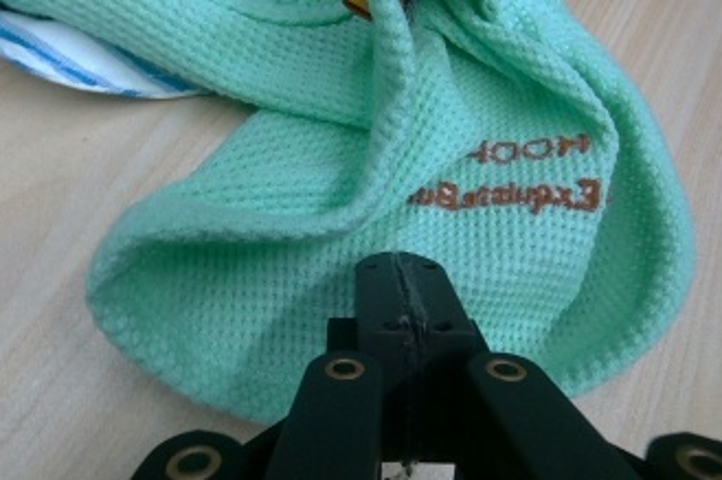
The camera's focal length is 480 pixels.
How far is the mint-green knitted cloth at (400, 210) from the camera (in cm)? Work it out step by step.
Real size ≈ 11.9 cm
Endpoints: (128, 210), (685, 210)
Size in the image = 685 - 128 = 557 px
Depth = focal length × real size / size in the image = 480 × 11.9 / 557 = 10.3 cm
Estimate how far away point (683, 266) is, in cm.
11.6
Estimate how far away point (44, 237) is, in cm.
10.6
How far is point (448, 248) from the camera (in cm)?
9.9
